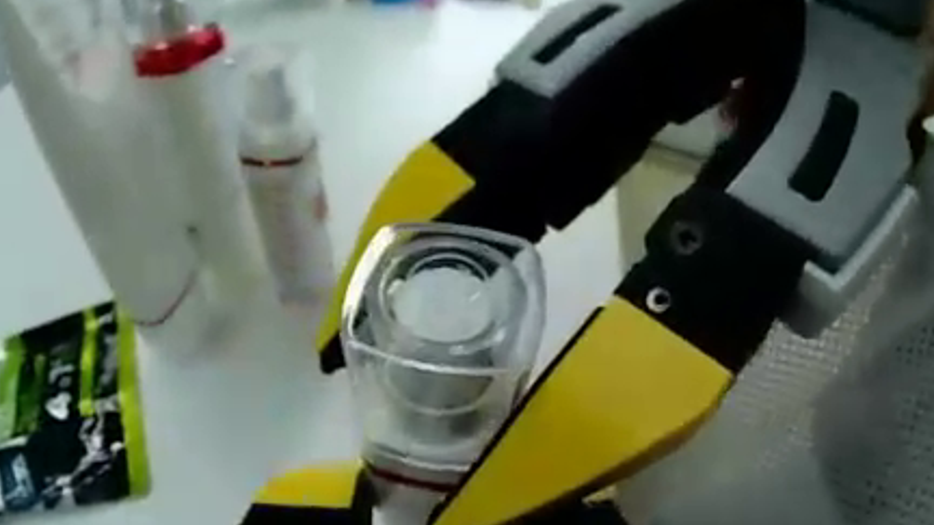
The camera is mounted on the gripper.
Does the small spray bottle seen at (286, 191) stretch wider than 1 cm? True or false?
=> True
Measure how far the white tube seen at (94, 100) and the small spray bottle seen at (286, 191) are from each other. Use centimetres. Number only.
=> 8.3
Roughly how far is the green sachet seen at (50, 418) from the red-collared pump bottle seen at (187, 147) in the actual scene, in centimetres? Number only.
=> 14.5
Could you check which is nearer to the camera, the white tube seen at (94, 100) or the small spray bottle seen at (286, 191)?
=> white tube
